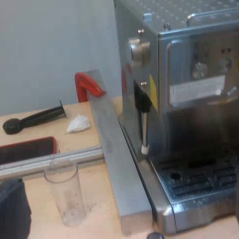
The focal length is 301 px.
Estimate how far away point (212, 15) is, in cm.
33.6
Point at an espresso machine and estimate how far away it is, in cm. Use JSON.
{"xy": [198, 99], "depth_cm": 37.0}
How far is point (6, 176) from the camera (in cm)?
59.9
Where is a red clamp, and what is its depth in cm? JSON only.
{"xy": [86, 85], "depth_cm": 79.9}
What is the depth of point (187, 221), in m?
0.467
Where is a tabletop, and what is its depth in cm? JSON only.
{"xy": [101, 191], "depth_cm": 57.1}
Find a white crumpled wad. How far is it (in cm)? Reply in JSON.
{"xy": [78, 123], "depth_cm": 73.0}
